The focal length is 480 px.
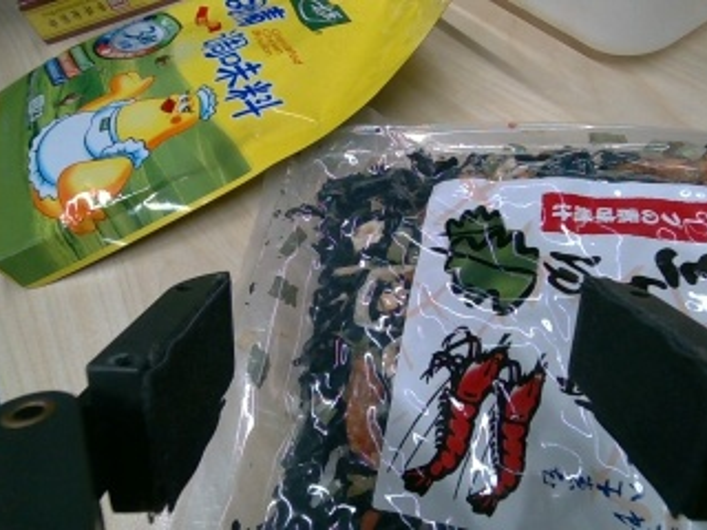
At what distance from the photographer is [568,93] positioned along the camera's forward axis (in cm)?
18.6

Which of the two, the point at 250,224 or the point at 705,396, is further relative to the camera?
the point at 250,224

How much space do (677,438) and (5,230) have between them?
213 millimetres

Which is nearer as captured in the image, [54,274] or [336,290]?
[336,290]

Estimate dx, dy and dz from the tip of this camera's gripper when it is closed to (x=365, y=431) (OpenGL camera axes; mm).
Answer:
(-6, -35, -9)

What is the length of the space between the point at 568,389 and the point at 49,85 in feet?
0.799

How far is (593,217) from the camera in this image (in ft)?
0.451

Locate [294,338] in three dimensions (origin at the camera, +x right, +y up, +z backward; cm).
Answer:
(-1.7, -2.2, -14.4)

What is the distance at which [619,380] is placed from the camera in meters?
0.079

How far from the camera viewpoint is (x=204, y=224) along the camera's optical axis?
186 millimetres

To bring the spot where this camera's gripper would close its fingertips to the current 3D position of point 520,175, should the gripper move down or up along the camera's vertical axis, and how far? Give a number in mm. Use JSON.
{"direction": "up", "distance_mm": 35}

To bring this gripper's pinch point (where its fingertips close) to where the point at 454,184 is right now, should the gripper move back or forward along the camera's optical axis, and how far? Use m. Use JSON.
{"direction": "forward", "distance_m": 0.043}

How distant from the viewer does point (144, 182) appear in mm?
176

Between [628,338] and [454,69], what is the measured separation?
160 millimetres

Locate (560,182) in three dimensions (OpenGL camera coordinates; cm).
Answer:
(6.3, 2.5, -14.6)

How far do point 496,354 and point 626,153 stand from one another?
0.080 m

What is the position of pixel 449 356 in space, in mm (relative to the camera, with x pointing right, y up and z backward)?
(25, -24, -125)

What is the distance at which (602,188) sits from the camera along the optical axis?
0.466ft

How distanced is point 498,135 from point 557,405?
92 millimetres

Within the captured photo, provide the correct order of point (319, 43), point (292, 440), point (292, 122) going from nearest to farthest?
1. point (292, 440)
2. point (292, 122)
3. point (319, 43)

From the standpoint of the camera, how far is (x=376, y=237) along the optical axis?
15.1 cm

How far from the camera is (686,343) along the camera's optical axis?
6.6cm

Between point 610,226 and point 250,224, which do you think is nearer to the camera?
point 610,226

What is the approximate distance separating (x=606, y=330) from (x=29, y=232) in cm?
18.9

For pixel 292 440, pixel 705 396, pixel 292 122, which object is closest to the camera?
pixel 705 396

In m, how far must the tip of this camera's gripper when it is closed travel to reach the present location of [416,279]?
0.027

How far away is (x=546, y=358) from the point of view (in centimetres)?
11.9
